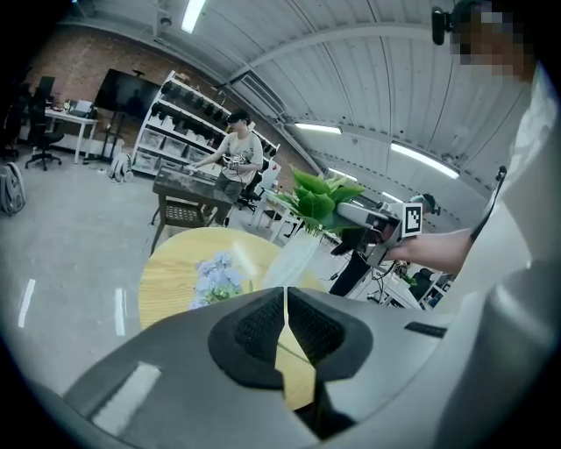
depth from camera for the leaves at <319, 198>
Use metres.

0.216 metres

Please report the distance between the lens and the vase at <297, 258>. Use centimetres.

26.1 centimetres

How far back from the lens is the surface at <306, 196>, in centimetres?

21.4 centimetres

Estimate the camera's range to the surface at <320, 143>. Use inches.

155.1 inches

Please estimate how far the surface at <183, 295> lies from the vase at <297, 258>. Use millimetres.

247 millimetres

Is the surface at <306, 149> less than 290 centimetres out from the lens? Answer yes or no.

No

